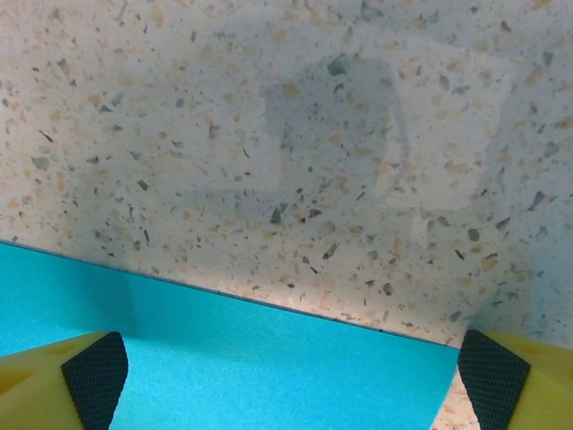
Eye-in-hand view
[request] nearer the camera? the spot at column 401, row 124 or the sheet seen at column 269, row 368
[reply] the spot at column 401, row 124
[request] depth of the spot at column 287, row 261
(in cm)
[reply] 9 cm
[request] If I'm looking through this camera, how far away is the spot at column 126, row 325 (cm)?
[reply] 10 cm
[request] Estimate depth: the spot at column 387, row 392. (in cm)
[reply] 10 cm
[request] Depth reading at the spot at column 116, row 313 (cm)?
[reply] 10 cm
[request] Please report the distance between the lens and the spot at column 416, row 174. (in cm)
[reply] 8 cm
